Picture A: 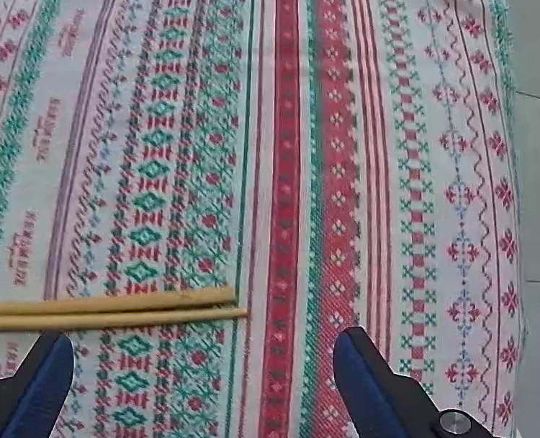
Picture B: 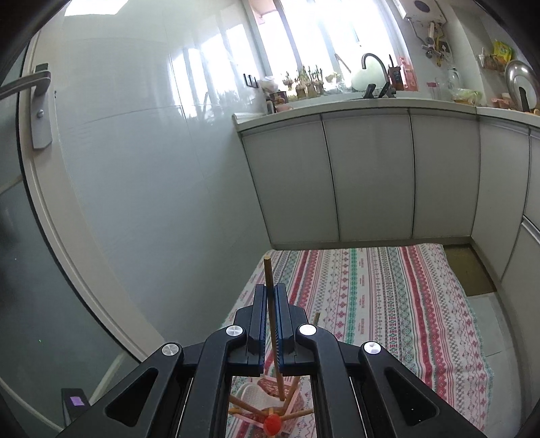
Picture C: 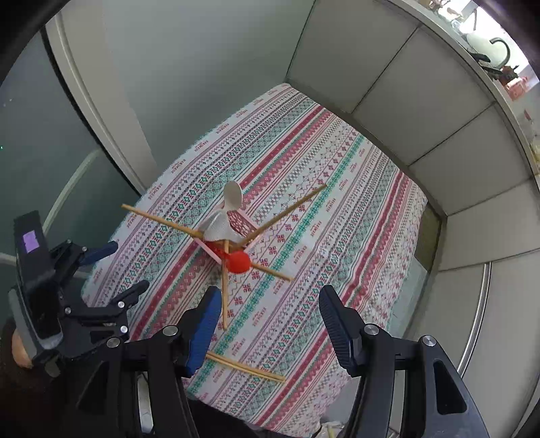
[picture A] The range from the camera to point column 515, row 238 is 22.2 centimetres.
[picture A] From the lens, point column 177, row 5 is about 25.6 centimetres away.
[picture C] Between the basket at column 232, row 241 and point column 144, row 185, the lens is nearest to the basket at column 232, row 241.
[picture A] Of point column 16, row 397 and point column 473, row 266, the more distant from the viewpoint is point column 473, row 266.
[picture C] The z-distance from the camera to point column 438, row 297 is 68.9 centimetres.
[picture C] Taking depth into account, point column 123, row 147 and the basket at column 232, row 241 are 28.2 centimetres apart.
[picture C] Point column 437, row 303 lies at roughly 67.9 centimetres from the camera.
